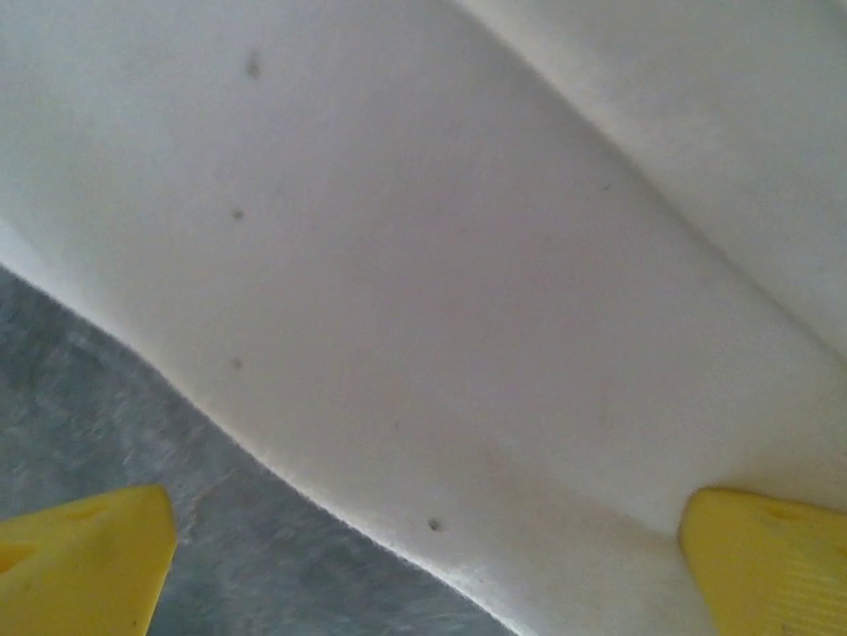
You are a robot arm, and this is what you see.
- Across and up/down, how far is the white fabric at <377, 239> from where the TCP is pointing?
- 8 mm left and 48 mm up.
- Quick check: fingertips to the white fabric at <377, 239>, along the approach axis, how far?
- 6 mm.
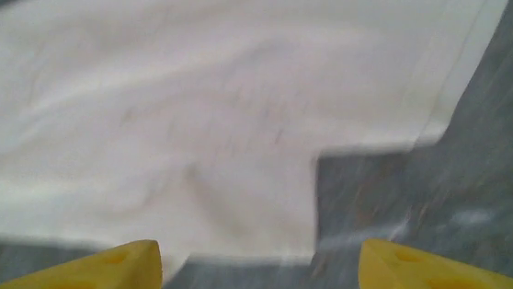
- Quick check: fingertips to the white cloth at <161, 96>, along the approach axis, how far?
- 206 mm.
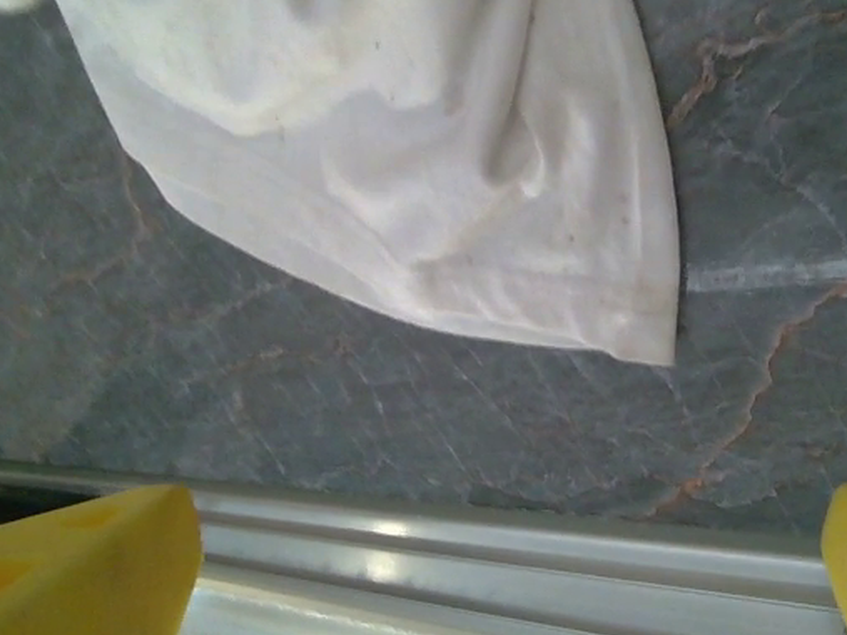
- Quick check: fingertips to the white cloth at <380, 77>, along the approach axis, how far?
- 110 mm.
